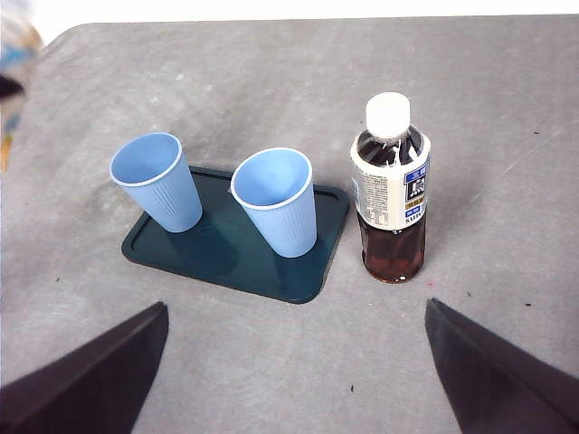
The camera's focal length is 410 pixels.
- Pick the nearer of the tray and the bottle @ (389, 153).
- The bottle.
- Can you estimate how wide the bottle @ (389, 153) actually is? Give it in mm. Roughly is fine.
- 59 millimeters.
